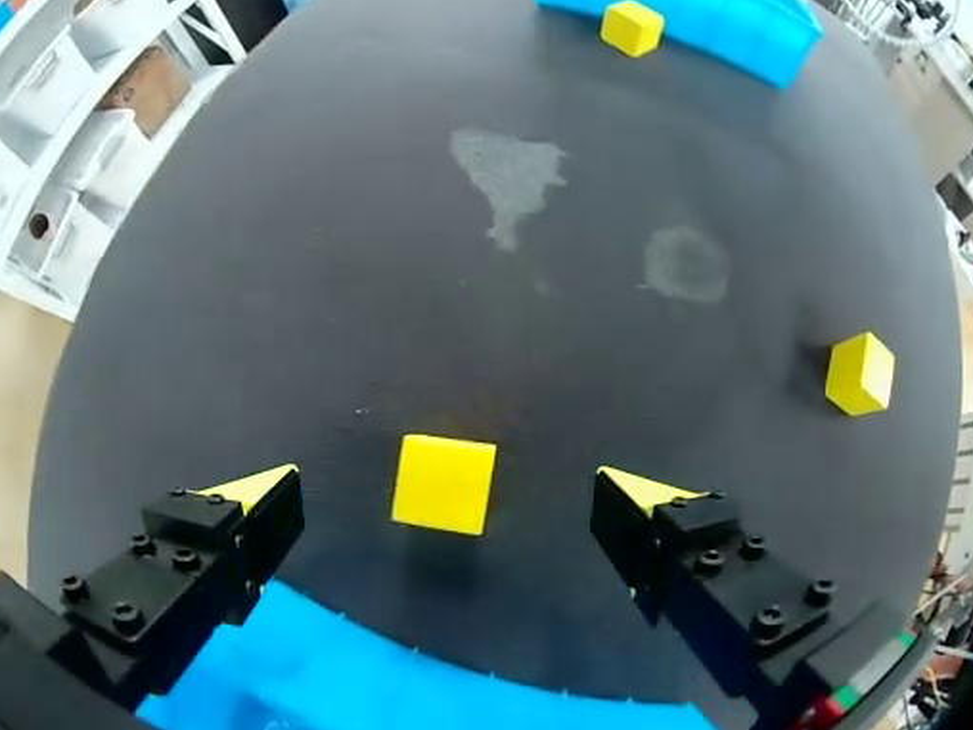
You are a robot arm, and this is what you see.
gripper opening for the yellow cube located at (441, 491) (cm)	3.1
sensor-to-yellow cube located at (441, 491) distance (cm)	12.3
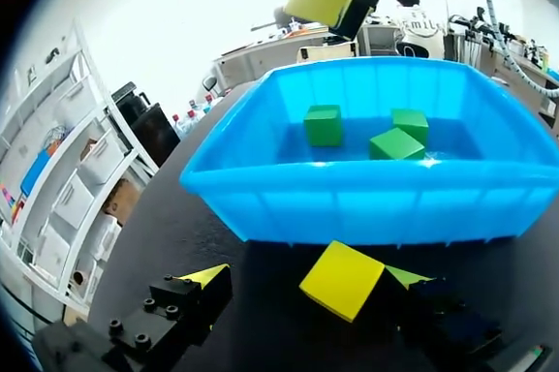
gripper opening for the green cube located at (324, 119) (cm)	3.4
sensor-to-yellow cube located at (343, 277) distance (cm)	8.7
